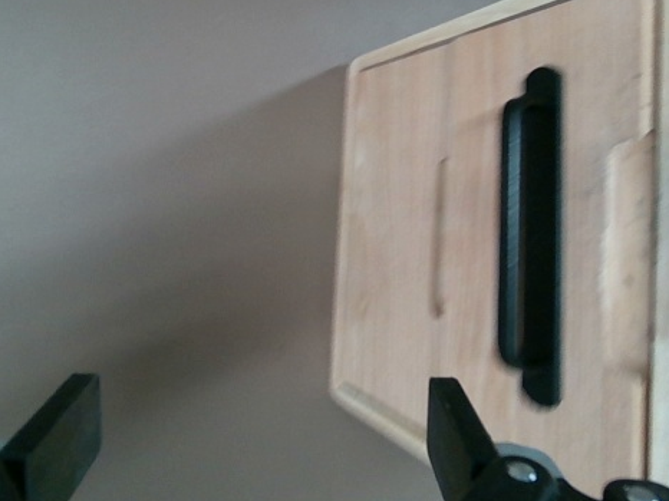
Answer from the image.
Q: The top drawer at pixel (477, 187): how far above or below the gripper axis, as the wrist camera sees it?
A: up 0.5 in
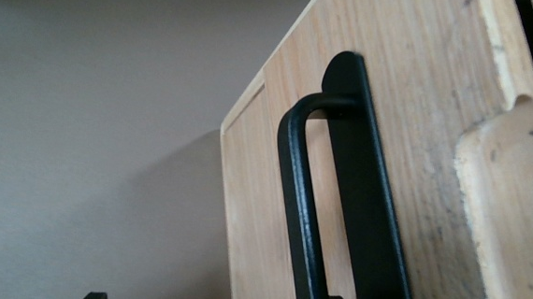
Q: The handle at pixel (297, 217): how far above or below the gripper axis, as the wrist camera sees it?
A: up 1.6 in
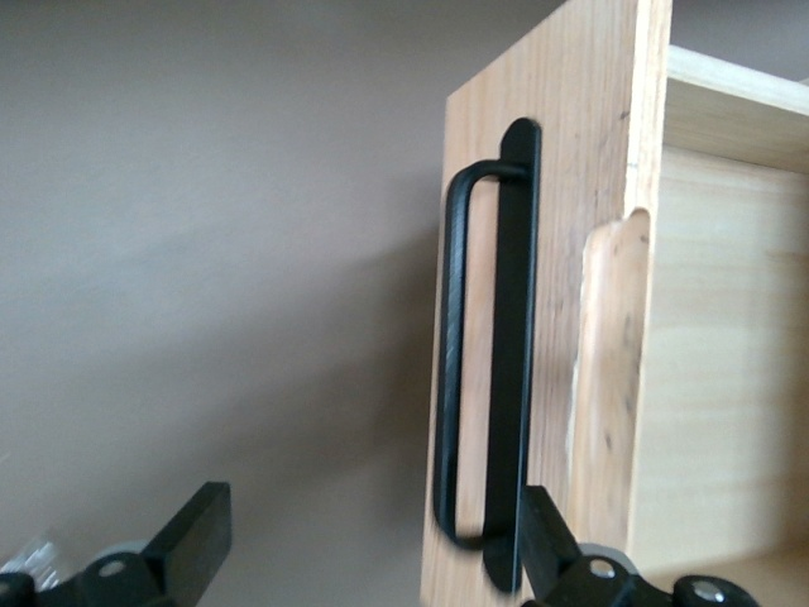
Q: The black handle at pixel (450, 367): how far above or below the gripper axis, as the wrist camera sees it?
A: up 1.1 in
